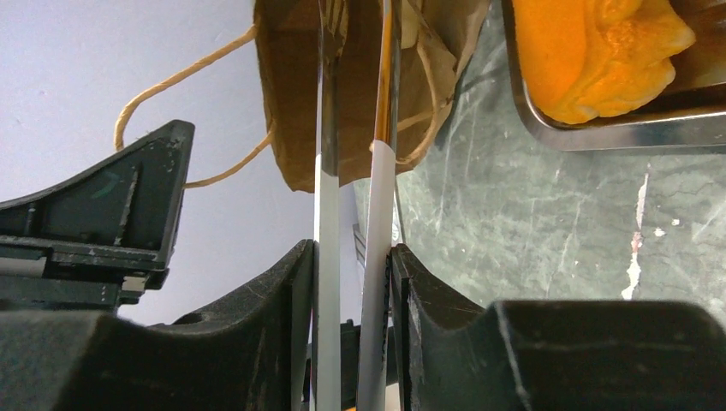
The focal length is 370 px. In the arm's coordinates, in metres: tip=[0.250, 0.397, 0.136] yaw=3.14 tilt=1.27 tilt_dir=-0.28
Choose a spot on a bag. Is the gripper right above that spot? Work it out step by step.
Bag: pixel (434, 60)
Going straight down, the gripper lands at: (602, 197)
Offset right in the image: about -0.143 m
Offset up in the image: about 0.034 m
Image right, in the arm's axes = (cos(yaw), sin(yaw)) = (cos(3.14), sin(3.14)) = (-1.000, 0.002)
Image up, in the arm's axes = (-sin(yaw), cos(yaw)) = (-0.002, -1.000)
Move = offset right * image right + offset up * image up = -0.143 * (-1.000, 0.002) + 0.034 * (-0.002, -1.000) = (0.143, -0.034) m
Target = tip + move = (0.250, 0.397) + (0.143, -0.034) = (0.393, 0.363) m
Length of the move = sqrt(0.143^2 + (-0.034)^2) = 0.147 m
Lined up (within 0.02 m)? 0.147 >= 0.02, so no
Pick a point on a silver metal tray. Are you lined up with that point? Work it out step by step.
Silver metal tray: pixel (679, 120)
Going straight down, the gripper lands at: (602, 197)
Offset right in the image: about 0.023 m
Offset up in the image: about 0.050 m
Image right, in the arm's axes = (cos(yaw), sin(yaw)) = (cos(3.14), sin(3.14)) = (-1.000, 0.002)
Image up, in the arm's axes = (-sin(yaw), cos(yaw)) = (-0.002, -1.000)
Move = offset right * image right + offset up * image up = 0.023 * (-1.000, 0.002) + 0.050 * (-0.002, -1.000) = (-0.023, -0.050) m
Target = tip + move = (0.250, 0.397) + (-0.023, -0.050) = (0.227, 0.347) m
Length of the move = sqrt((-0.023)^2 + (-0.050)^2) = 0.055 m
Lined up (within 0.02 m)? 0.055 >= 0.02, so no
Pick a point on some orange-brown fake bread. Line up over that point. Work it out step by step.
Orange-brown fake bread: pixel (598, 46)
Going straight down, the gripper lands at: (602, 197)
Offset right in the image: about 0.001 m
Offset up in the image: about 0.072 m
Image right, in the arm's axes = (cos(yaw), sin(yaw)) = (cos(3.14), sin(3.14)) = (-1.000, 0.002)
Image up, in the arm's axes = (-sin(yaw), cos(yaw)) = (-0.002, -1.000)
Move = offset right * image right + offset up * image up = 0.001 * (-1.000, 0.002) + 0.072 * (-0.002, -1.000) = (-0.001, -0.072) m
Target = tip + move = (0.250, 0.397) + (-0.001, -0.072) = (0.249, 0.325) m
Length of the move = sqrt((-0.001)^2 + (-0.072)^2) = 0.072 m
Lined up to begin with (within 0.02 m)? 0.072 >= 0.02, so no
